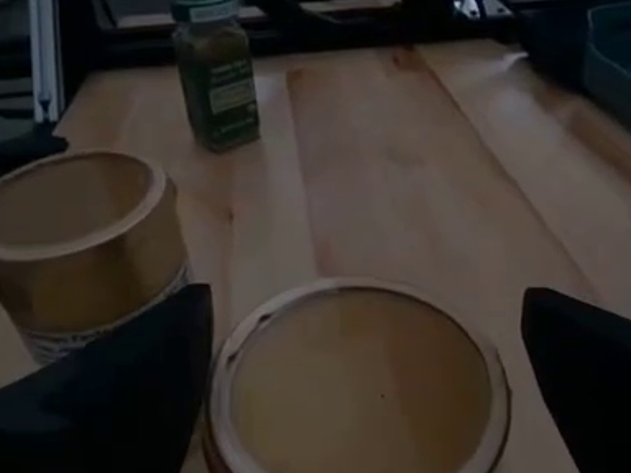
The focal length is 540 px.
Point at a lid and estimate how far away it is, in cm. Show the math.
Location: (211, 4)
Edges: (171, 4), (240, 4)
Size in the image = 240 - 171 = 69 px
Real size: about 4.4 cm
Depth = focal length * real size / size in the image = 540 * 4.4 / 69 = 34.4 cm
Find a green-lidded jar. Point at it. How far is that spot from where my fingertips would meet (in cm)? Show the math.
Where the fingertips would meet: pixel (379, 305), depth: about 10.9 cm
Green-lidded jar: pixel (211, 40), depth: about 35.0 cm
Ahead = object depth - fingertip depth = 35.0 - 10.9 = 24.1 cm
Right of the fingertips: about -8.6 cm
Down from the fingertips: about -13.2 cm
Distance = sqrt(ahead^2 + right^2 + down^2) = sqrt(24.1^2 + (-8.6)^2 + (-13.2)^2) = 28.8 cm
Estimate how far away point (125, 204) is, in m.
0.175
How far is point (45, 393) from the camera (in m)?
0.063
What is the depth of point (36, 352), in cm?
16.4
